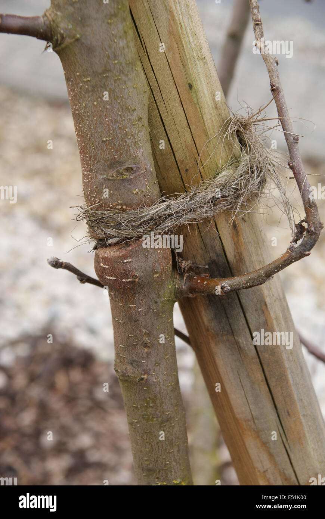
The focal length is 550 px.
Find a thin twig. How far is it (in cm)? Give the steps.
Pixel: (98, 283)
Edge pixels: (49, 258), (190, 343)
Size in pixels = sqrt((190 - 49)**2 + (343 - 258)**2) = 165 px
Actual size ~ 14.4 cm
Distance from the camera = focal length * actual size / size in pixels = 550 * 14.4 / 165 = 48.0 cm
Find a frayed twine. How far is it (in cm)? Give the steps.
Pixel: (201, 195)
Edge pixels: (96, 238), (277, 157)
Size in pixels = sqrt((277 - 96)**2 + (238 - 157)**2) = 198 px
Actual size ~ 15.6 cm
Distance from the camera = focal length * actual size / size in pixels = 550 * 15.6 / 198 = 43.3 cm
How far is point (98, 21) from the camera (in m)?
0.366
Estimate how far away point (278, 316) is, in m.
0.477
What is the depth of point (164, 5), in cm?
39.9
